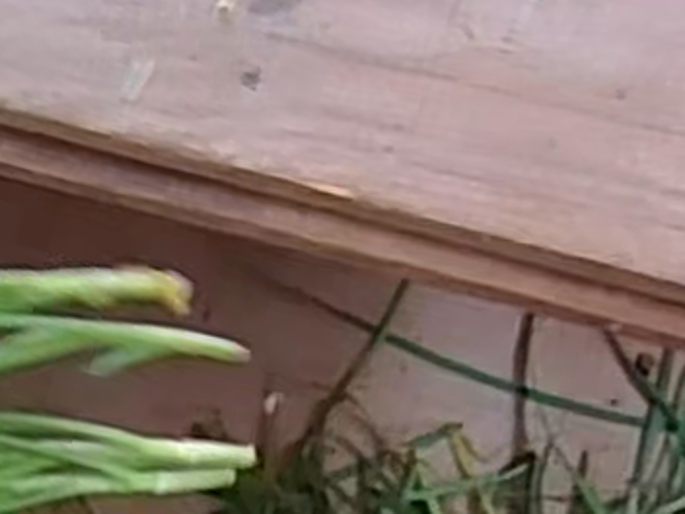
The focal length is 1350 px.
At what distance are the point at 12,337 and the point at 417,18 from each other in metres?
0.214

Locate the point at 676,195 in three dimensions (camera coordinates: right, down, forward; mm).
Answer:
(105, -19, 438)

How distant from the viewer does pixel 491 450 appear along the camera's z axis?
2.640ft

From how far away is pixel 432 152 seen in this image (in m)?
0.448

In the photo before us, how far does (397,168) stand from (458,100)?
3.5 centimetres

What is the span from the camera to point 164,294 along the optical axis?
14.19 inches

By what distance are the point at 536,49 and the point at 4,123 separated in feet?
0.607

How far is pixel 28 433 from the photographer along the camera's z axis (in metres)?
0.309

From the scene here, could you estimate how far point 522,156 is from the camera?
0.446 metres

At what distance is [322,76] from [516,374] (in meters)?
0.404

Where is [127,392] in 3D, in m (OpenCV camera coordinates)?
(-0.135, 0.085, 0.843)

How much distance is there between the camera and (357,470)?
0.799 metres

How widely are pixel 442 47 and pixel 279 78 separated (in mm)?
58

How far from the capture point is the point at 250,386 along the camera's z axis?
2.715 ft

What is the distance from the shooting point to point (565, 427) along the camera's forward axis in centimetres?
81.0

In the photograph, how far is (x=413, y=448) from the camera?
80.2 centimetres

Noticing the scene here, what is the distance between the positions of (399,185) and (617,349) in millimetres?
430

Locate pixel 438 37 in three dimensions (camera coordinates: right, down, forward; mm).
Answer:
(33, -76, 473)
